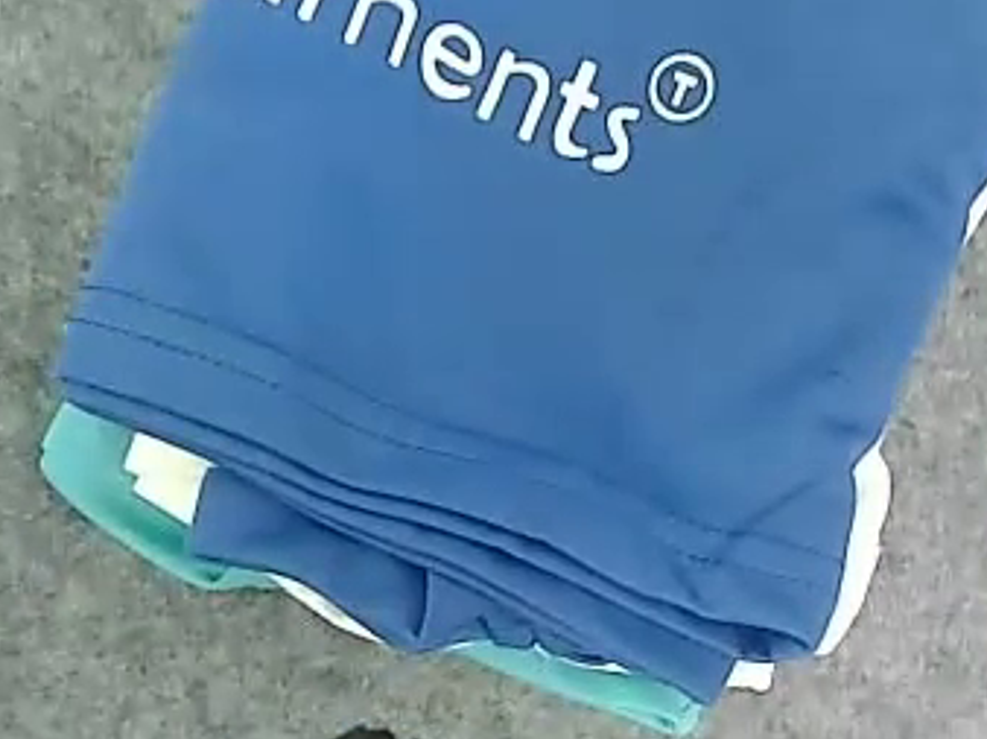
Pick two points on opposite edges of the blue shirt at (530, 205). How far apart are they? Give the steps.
True size ≈ 14.5 cm
Opposite edges: (169, 72), (914, 347)
Size in pixels = √((914 - 169)² + (347 - 72)²) = 794 px
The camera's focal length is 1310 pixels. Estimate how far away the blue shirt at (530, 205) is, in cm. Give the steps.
Distance from the camera = focal length × true size / size in pixels = 1310 × 14.5 / 794 = 23.9 cm
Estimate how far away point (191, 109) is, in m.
0.231
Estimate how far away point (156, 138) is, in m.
0.230
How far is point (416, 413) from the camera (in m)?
0.235
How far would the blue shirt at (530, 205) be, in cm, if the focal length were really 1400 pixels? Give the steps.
Distance from the camera = focal length × true size / size in pixels = 1400 × 14.5 / 794 = 25.6 cm
